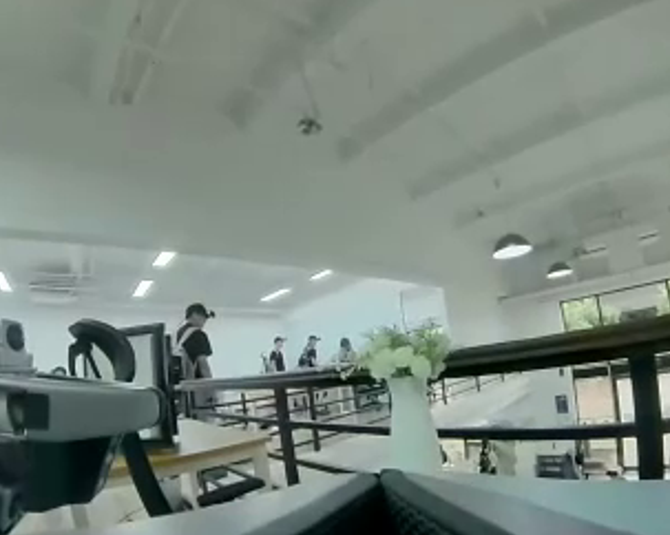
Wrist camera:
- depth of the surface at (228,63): 2.81 meters
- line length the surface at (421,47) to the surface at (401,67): 0.29 meters
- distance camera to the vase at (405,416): 0.54 meters
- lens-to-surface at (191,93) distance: 2.99 meters
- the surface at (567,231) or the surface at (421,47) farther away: the surface at (567,231)
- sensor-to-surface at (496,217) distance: 5.62 meters
